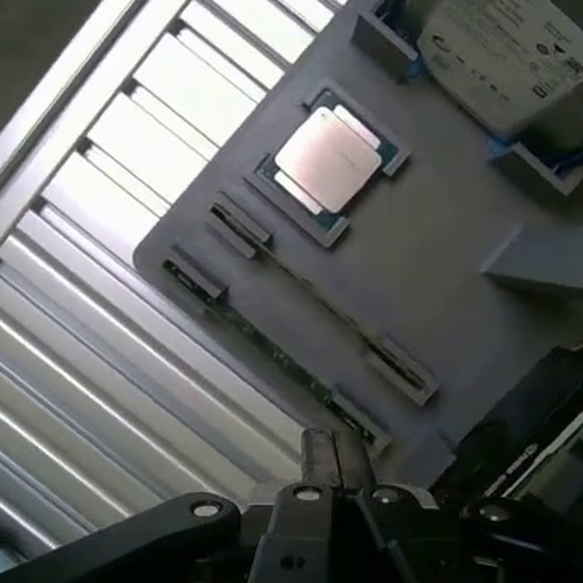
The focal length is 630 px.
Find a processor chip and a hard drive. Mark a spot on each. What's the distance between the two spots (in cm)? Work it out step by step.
Processor chip: pixel (328, 160), depth ~ 30.8 cm
Hard drive: pixel (569, 27), depth ~ 20.3 cm
Difference in the image plane ~ 7.4 cm
Depth difference = 30.8 - 20.3 = 10.5 cm
Total distance = sqrt(difference in the image plane**2 + depth difference**2) = sqrt(7.4**2 + 10.5**2) = 12.8 cm
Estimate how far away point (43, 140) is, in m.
0.34
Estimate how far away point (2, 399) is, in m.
0.34
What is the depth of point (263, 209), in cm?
32.4
